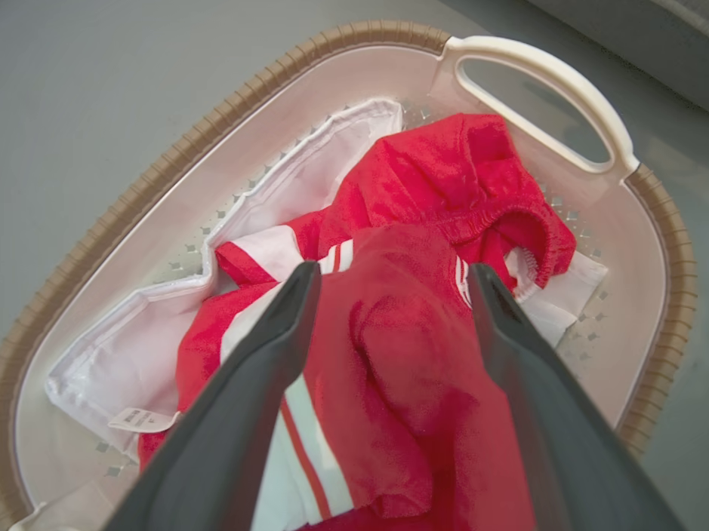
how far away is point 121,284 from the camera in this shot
0.182 m
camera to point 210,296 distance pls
0.219 m
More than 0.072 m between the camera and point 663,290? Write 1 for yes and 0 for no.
1
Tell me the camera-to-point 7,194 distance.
0.326 m
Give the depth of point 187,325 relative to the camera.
0.217 m
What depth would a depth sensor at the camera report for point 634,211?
0.172 m
